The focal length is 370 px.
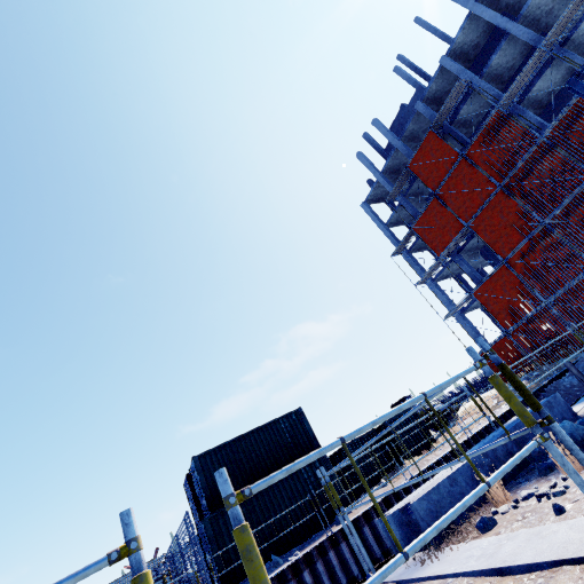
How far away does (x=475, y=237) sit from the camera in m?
32.0

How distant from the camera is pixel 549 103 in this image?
27819 mm

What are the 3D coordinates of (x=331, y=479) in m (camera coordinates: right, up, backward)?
(1.82, -8.50, -17.53)

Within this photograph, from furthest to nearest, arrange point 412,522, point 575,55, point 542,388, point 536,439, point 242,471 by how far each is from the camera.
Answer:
1. point 575,55
2. point 542,388
3. point 242,471
4. point 412,522
5. point 536,439

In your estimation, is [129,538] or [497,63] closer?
[129,538]

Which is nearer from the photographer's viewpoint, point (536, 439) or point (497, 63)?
point (536, 439)

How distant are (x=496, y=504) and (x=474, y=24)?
1425 inches

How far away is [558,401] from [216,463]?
15.1 m

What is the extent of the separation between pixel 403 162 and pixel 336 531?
3554 centimetres

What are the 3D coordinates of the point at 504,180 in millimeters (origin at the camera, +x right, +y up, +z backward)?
(16633, 8831, -28128)

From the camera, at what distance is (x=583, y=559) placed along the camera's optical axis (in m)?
2.58

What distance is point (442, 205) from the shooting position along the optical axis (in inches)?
1220

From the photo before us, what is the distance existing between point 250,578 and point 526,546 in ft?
9.73

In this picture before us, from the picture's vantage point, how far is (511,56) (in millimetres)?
27471

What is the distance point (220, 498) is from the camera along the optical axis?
17.1 meters

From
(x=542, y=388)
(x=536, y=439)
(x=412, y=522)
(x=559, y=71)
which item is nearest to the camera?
(x=536, y=439)

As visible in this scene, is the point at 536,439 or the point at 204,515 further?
the point at 204,515

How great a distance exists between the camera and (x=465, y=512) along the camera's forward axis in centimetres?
505

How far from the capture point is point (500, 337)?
1162 inches

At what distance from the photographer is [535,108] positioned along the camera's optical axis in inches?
1081

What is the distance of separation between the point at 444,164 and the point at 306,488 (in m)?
26.2

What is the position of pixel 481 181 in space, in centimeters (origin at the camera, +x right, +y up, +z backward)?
(1461, 861, -2770)

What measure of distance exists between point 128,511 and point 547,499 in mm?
4271
